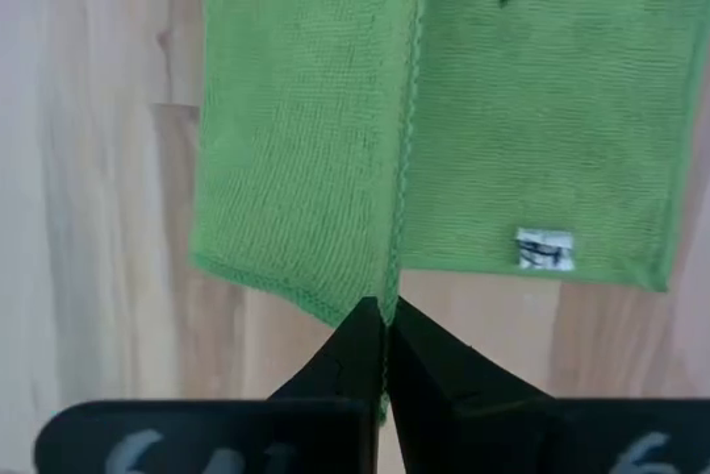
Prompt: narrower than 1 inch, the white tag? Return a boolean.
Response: true

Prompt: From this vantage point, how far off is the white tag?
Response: 6.6 inches

